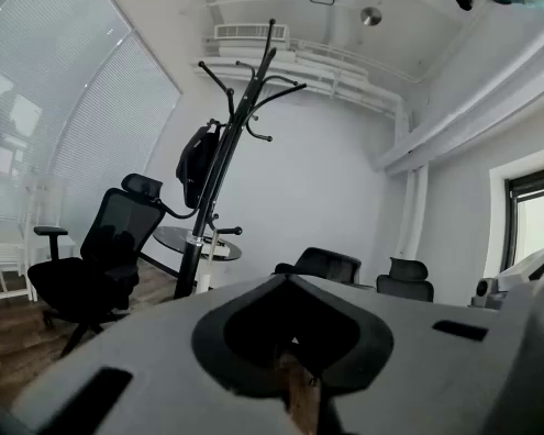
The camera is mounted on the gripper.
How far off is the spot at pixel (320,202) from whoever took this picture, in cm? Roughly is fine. 182 cm
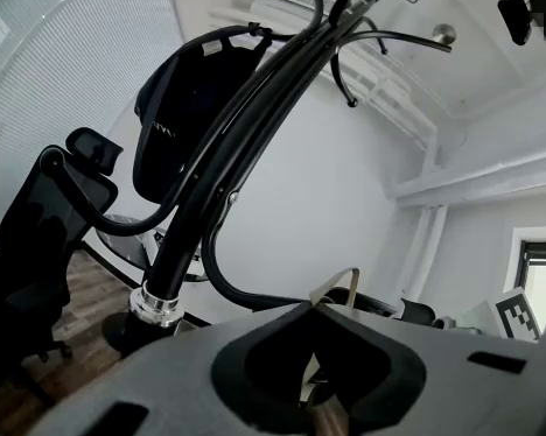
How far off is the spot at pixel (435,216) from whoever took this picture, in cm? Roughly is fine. 121 cm
